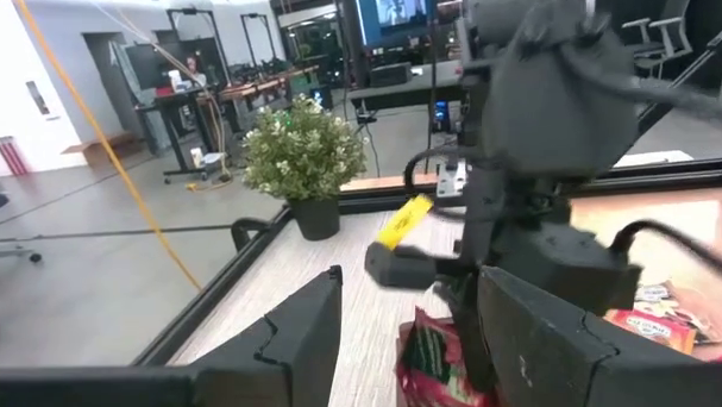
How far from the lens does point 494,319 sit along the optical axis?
0.301ft

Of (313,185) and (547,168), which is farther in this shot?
(313,185)

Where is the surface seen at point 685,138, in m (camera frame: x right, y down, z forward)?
(2.389, -0.478, 2.753)

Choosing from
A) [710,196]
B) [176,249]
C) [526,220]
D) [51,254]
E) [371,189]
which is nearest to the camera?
[526,220]

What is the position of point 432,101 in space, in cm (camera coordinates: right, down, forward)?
(20.7, -29.5, 111.7)

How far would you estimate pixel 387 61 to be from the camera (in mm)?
1234

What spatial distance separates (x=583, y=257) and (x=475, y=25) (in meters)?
0.156

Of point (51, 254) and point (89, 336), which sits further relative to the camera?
point (51, 254)

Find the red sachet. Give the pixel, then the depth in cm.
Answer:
(433, 355), 26.4 cm

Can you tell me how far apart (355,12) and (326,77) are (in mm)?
4167

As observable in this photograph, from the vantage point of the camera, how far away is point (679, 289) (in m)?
0.373

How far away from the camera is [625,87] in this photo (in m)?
0.159

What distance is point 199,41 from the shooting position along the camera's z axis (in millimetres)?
4308

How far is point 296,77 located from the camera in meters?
5.004

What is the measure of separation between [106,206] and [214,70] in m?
1.889

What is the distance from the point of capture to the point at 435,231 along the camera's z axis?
0.592 m

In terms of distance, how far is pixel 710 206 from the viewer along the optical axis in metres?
0.510

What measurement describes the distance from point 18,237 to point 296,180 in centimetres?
452.2
